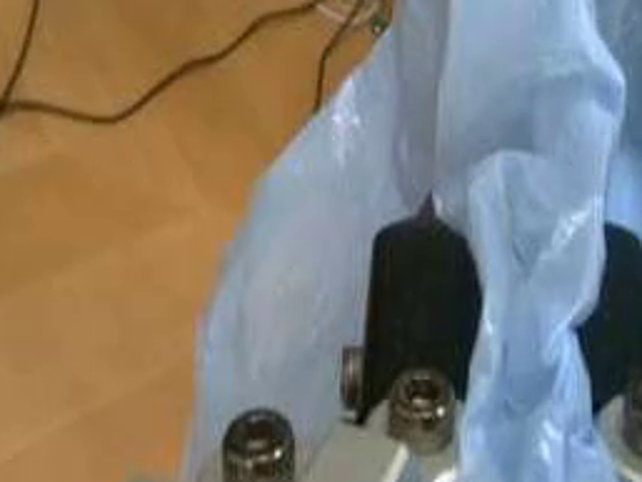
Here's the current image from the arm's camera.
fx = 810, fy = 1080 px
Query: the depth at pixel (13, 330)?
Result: 0.977 m
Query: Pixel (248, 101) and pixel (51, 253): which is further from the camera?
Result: pixel (248, 101)
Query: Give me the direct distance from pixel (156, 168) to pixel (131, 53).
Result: 0.159 m
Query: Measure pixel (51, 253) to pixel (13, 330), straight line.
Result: 0.088 m
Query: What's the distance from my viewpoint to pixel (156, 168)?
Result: 1.119 m
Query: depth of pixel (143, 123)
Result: 1.149 m
